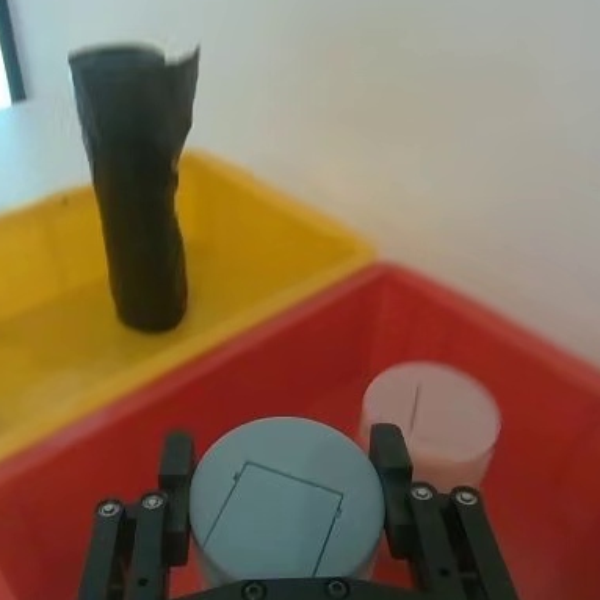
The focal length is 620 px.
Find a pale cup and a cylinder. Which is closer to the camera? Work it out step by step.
Pale cup: pixel (425, 415), depth ≈ 22.6 cm
Cylinder: pixel (274, 498), depth ≈ 15.0 cm
Compare the depths: 15.0 < 22.6
Answer: cylinder
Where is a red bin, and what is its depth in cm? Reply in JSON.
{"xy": [599, 484], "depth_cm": 26.7}
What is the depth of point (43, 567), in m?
0.247
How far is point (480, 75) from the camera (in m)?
0.330
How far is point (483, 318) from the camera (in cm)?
29.2
